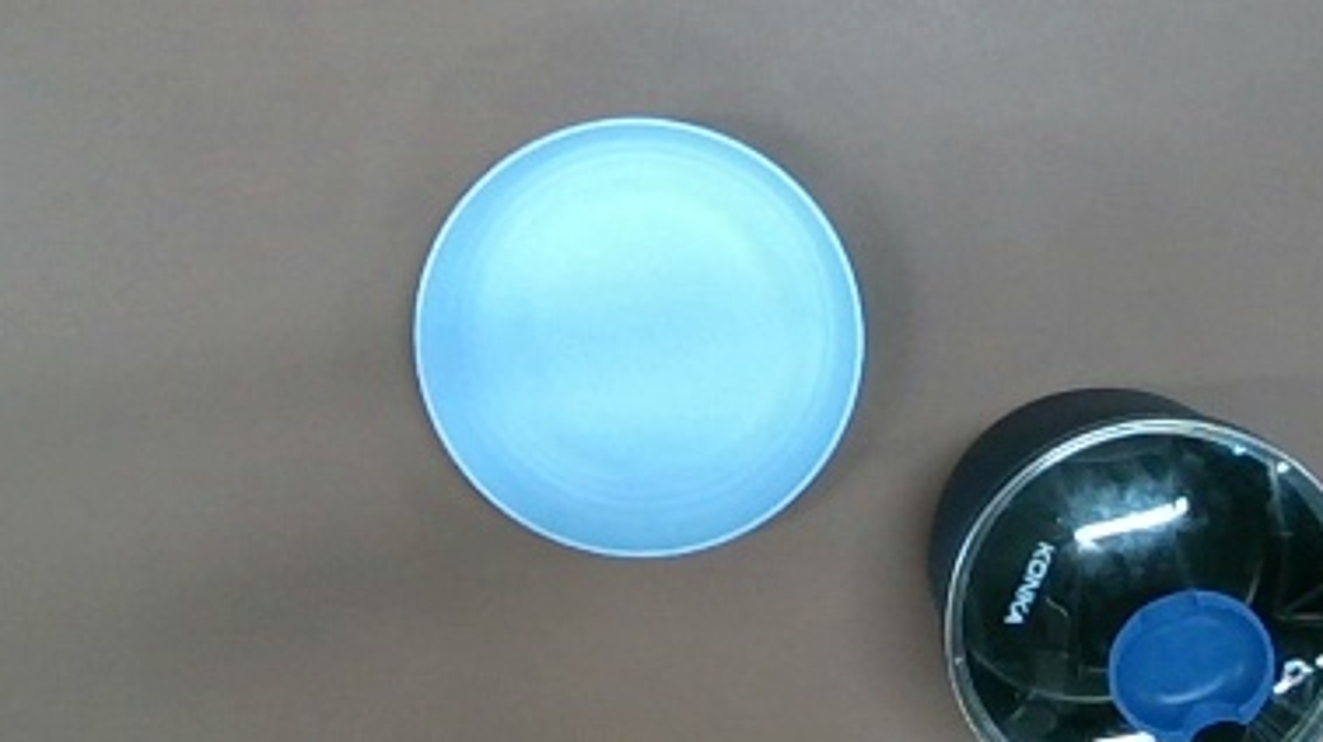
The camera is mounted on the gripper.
<question>The blue plate — how wide is it in reality? Round it. Use a full sentence.</question>
<answer>The blue plate is roughly 20 cm across.</answer>
